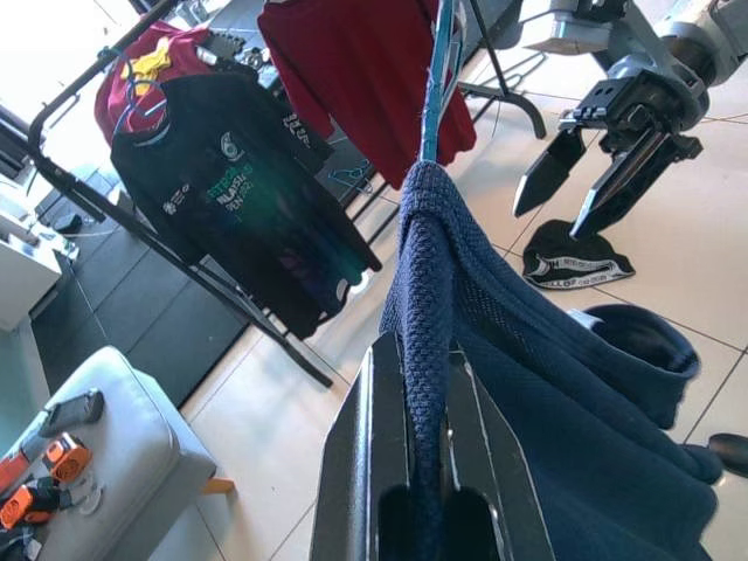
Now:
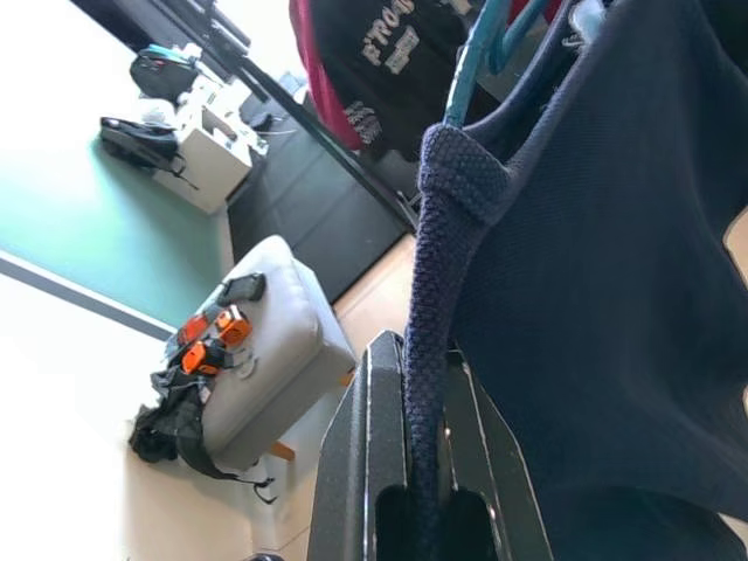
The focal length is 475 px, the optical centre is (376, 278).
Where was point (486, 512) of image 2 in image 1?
on the gripper
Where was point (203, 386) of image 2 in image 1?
[31, 539]
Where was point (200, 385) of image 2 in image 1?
[26, 539]
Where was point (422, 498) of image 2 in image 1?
on the gripper
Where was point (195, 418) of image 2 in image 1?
out of view
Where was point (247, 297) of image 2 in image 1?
[82, 420]
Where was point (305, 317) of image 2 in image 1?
[158, 428]
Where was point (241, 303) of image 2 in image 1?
[74, 428]
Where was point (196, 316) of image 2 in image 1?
[11, 455]
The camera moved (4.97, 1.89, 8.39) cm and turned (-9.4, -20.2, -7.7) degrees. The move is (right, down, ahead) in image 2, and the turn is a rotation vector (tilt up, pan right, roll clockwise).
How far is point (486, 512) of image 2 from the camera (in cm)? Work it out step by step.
In image 1: it moves with the camera, so can't triangulate
Estimated depth ≈ 6.1 cm
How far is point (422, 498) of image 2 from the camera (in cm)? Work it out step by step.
In image 1: it moves with the camera, so can't triangulate
Estimated depth ≈ 6.6 cm
